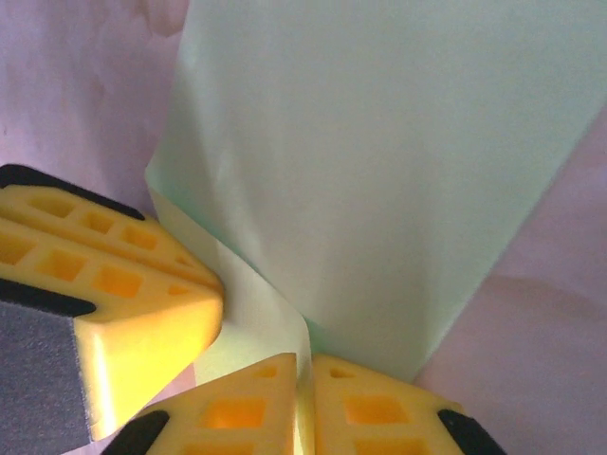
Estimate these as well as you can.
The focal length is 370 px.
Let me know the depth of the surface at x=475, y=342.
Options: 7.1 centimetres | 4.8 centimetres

7.1 centimetres

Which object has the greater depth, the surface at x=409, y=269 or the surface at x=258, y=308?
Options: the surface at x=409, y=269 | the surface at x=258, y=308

the surface at x=258, y=308

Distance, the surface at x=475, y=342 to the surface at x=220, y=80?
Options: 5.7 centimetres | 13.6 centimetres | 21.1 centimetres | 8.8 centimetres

8.8 centimetres

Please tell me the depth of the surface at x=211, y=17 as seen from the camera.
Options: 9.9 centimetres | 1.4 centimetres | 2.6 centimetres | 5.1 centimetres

9.9 centimetres

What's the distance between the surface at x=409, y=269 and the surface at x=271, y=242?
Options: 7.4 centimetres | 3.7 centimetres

3.7 centimetres

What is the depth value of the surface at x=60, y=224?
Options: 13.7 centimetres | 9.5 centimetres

9.5 centimetres

